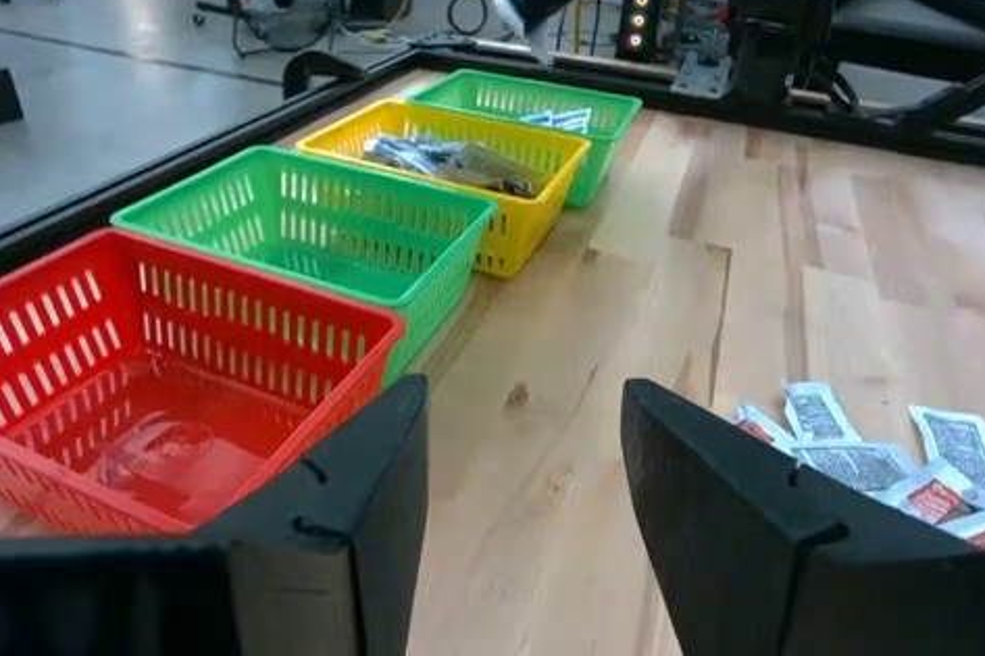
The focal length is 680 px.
Prompt: How far ahead along the tool axis is the white packet at pixel x=813, y=413 from the TCP?
Response: The white packet at pixel x=813, y=413: 7.5 inches.

Prompt: How far forward, along the gripper's axis, is the yellow basket at pixel x=494, y=132 from the tips of the jaws?
Response: About 16.2 inches, forward only.

Prompt: How far in front of the end effector tip, along its axis, is the red basket at pixel x=128, y=382?
Response: 7.2 inches in the pointing direction.

Prompt: Where's the white packet at pixel x=813, y=413 relative to the claw, left or right?
Response: From what I can see, right.

